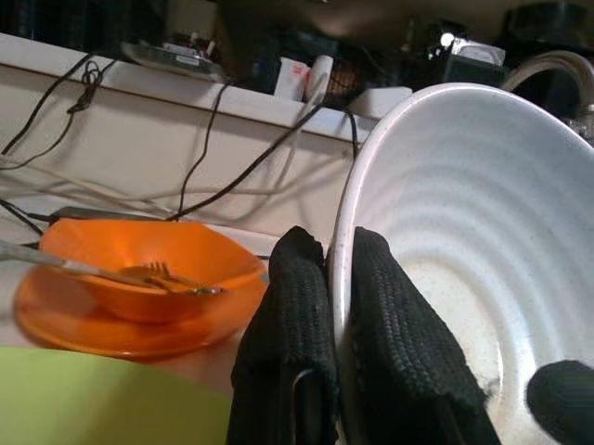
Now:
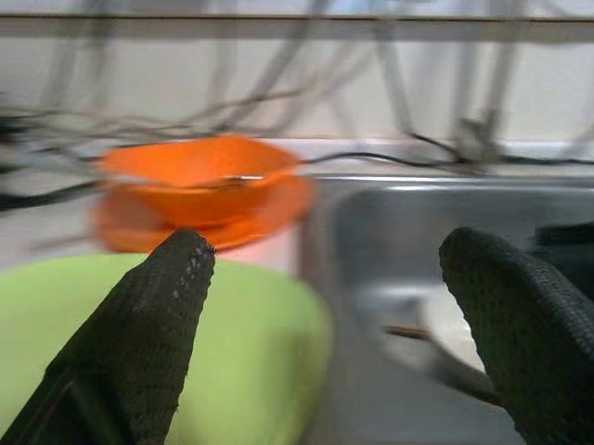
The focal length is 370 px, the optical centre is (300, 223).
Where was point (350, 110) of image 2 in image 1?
[313, 217]
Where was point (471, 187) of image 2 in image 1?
hidden
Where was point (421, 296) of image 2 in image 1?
hidden
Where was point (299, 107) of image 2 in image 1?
[264, 204]
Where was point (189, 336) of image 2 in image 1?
on the gripper
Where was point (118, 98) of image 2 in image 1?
[82, 161]
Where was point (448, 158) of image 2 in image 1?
hidden
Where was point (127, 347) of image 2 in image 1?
on the gripper
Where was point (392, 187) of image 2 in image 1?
hidden
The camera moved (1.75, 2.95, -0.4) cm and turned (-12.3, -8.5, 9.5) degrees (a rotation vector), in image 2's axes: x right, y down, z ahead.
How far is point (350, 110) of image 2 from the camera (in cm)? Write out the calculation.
Same point in image 1: (313, 217)
Lens distortion: small
With the camera's turn undone = (313, 217) rotated by (12.3, 8.5, -9.5) degrees = (362, 129)
Shift in y = 129 − 110 = 19 px
Pixels from centre = 129 − 223 = -94 px
Depth = (focal length × move down − pixels from centre × move ahead) ÷ shift = (370 × 2.95 − (-94) × (-0.4)) ÷ 19 = (1091.5 − 37.6) ÷ 19 = 1053.9 ÷ 19 = 55.5 cm
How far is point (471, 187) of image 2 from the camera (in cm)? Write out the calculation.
Same point in image 1: hidden, so can't triangulate
Depth by eye ≈ 49.9 cm
